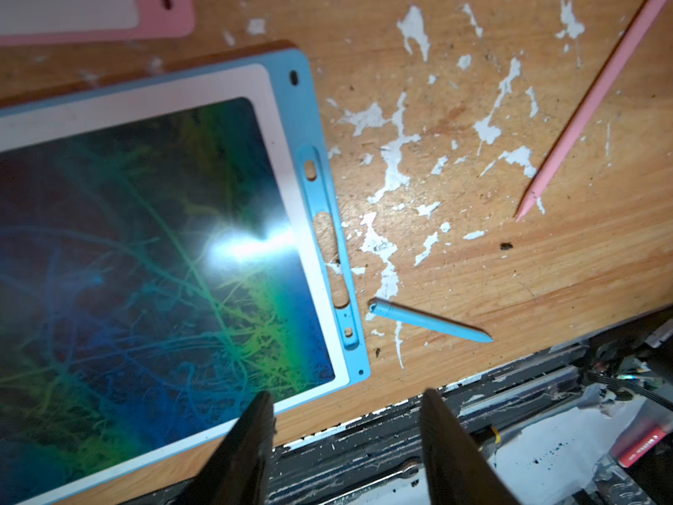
Operator: How much lateral travel brings the tool tip in line with the blue stylus at column 430, row 326?
Robot: 60 millimetres right.
Operator: how much further forward from the gripper tips to the blue stylus at column 430, row 326
Robot: 91 millimetres.
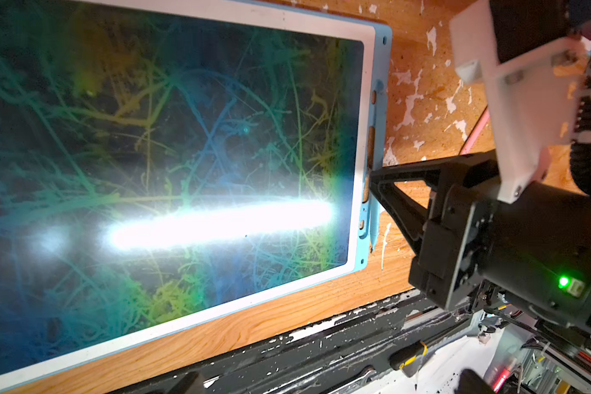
Operator: How much lateral travel brings the tool tip in line with the light-blue stylus at column 373, row 216?
Robot: 41 millimetres right.
Operator: how much further forward from the gripper tips to the light-blue stylus at column 373, row 216
Robot: 176 millimetres.
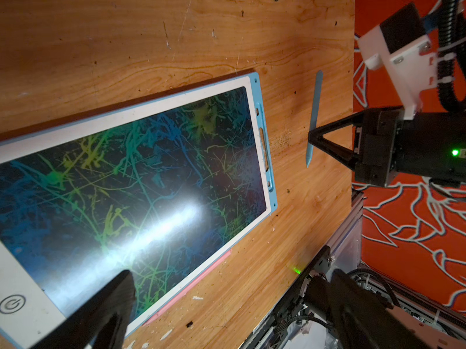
Operator: How much lateral travel brings the tool tip in line with the pink strip at column 190, row 286?
Robot: 47 millimetres left.
Operator: how much further forward from the gripper tips to the pink strip at column 190, row 286
Robot: 86 millimetres.
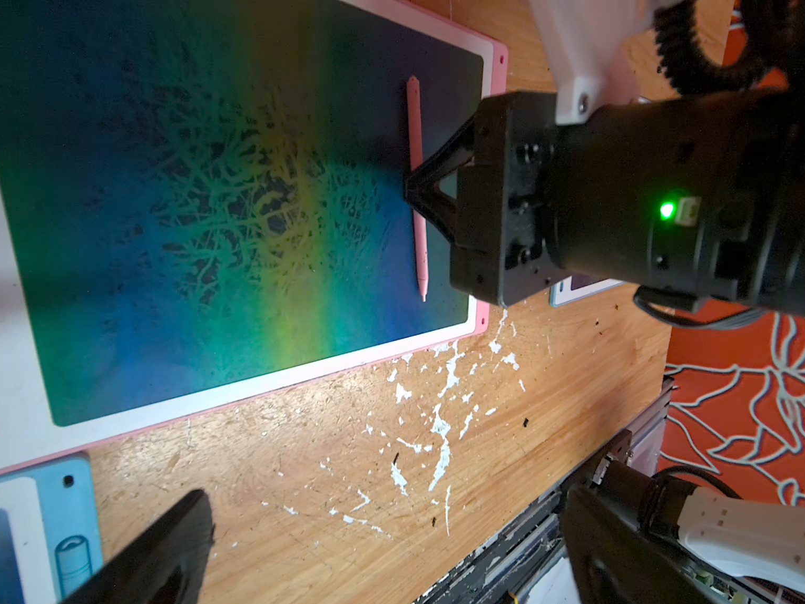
Operator: How much lateral travel brings the tool tip in line with the tablet at column 150, row 220?
Robot: 94 millimetres left.
Operator: how much further forward from the gripper tips to the tablet at column 150, row 220
Robot: 78 millimetres.
